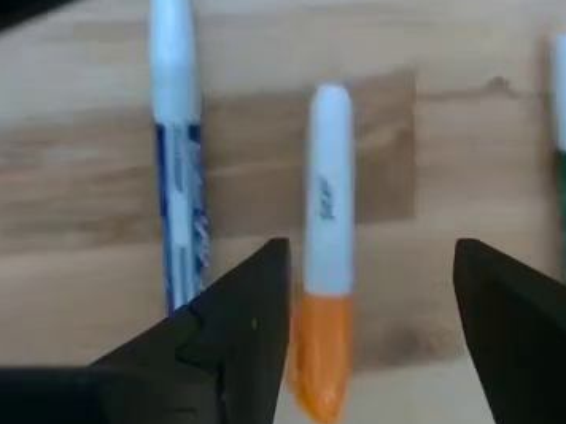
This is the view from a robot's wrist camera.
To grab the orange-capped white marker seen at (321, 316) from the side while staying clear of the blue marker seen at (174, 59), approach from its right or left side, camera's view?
right
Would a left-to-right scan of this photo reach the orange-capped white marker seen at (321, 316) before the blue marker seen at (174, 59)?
no
